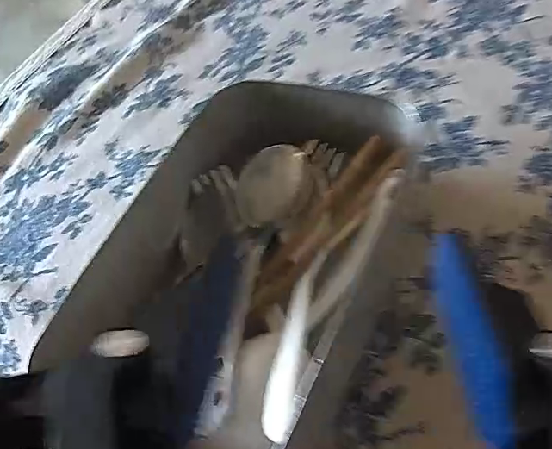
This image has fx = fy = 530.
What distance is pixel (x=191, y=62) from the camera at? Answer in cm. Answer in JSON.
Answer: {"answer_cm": 42.0}
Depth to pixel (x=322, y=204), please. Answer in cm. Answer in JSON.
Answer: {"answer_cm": 27.4}
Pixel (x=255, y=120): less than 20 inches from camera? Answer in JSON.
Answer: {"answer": true}
